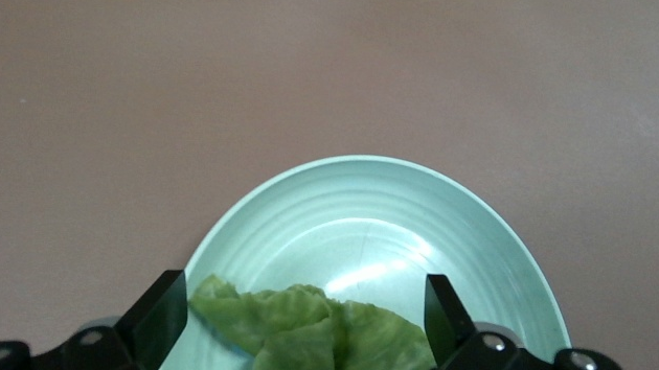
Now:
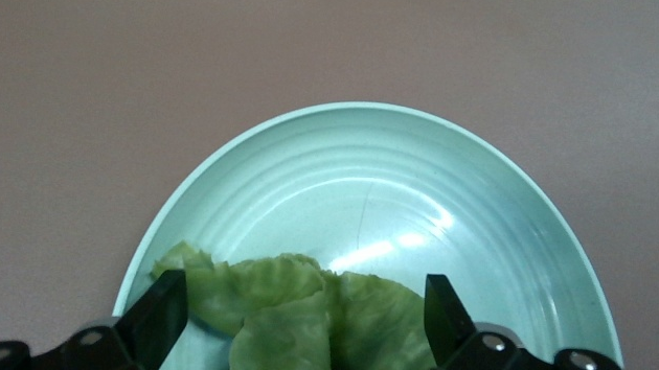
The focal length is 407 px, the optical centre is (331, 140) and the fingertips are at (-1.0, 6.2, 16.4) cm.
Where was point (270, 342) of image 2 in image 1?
[286, 360]
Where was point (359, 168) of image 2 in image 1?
[359, 210]
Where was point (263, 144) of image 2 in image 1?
[279, 191]
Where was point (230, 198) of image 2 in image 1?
[251, 236]
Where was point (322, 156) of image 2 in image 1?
[328, 199]
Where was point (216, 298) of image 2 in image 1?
[240, 323]
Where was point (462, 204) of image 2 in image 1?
[448, 241]
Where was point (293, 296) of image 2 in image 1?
[304, 322]
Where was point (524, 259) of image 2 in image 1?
[499, 290]
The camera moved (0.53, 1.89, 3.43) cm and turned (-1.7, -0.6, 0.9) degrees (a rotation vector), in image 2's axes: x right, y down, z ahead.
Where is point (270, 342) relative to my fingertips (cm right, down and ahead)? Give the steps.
Same point in image 1: (286, 360)
Lens distortion: small
Without the rotation = (286, 360) rotated by (1.7, 0.6, -0.9) degrees = (294, 345)
Parallax in x = 294 - 270 = 24 px
Pixels from centre = 294 - 331 = -37 px
Depth = (focal length * move right - pixels from centre * move ahead) / parallax = (407 * 0.53 - (-37) * 3.43) / 24 = (215.71 - (-126.91)) / 24 = 342.62 / 24 = 14.3 cm
Right of the camera = (x - centre x) * depth / focal length = (270 - 331) * 14.3 / 407 = -2.1 cm
Down from the camera = (y - centre y) * depth / focal length = (342 - 140) * 14.3 / 407 = 7.1 cm
Offset = (right, down, depth) - fingertips = (-2.1, 7.1, 14.3) - (-1.0, 6.2, 16.4) = (-1.1, 0.9, -2.1) cm
Between the fingers? yes
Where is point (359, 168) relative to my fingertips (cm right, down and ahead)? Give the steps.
Same point in image 1: (359, 210)
Lens distortion: small
Without the rotation = (359, 210) rotated by (1.7, 0.6, -0.9) degrees = (364, 197)
Parallax in y = 197 - 168 = 29 px
Pixels from centre = 197 - 140 = 57 px
Depth = (focal length * move down - pixels from centre * move ahead) / parallax = (407 * 1.89 - 57 * 3.43) / 29 = (769.23 - 195.51) / 29 = 573.72 / 29 = 19.8 cm
Right of the camera = (x - centre x) * depth / focal length = (359 - 331) * 19.8 / 407 = 1.4 cm
Down from the camera = (y - centre y) * depth / focal length = (168 - 140) * 19.8 / 407 = 1.4 cm
Offset = (right, down, depth) - fingertips = (1.4, 1.4, 19.8) - (-1.0, 6.2, 16.4) = (2.4, -4.8, 3.4) cm
Between the fingers? no
